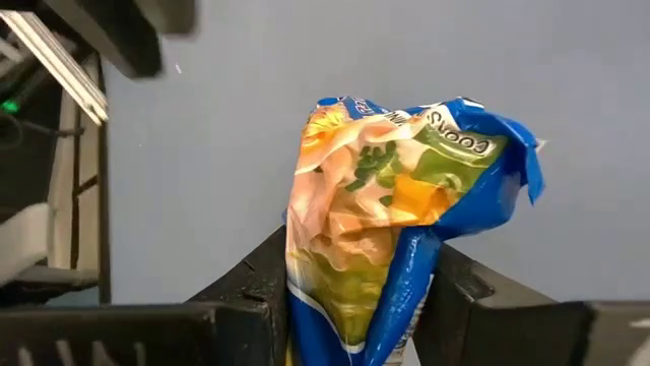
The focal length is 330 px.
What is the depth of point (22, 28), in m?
0.332
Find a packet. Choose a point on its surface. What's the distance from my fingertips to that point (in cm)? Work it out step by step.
Where the fingertips would meet: pixel (354, 237), depth ≈ 10.9 cm
Packet: pixel (411, 176), depth ≈ 7.1 cm
Ahead = object depth - fingertip depth = 7.1 - 10.9 = -3.8 cm
Right of the fingertips ≈ 0.9 cm
Down from the fingertips ≈ -1.9 cm
Total distance = sqrt(ahead^2 + right^2 + down^2) = sqrt((-3.8)^2 + 0.9^2 + (-1.9)^2) = 4.3 cm
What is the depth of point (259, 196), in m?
0.234
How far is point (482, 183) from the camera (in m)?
0.069
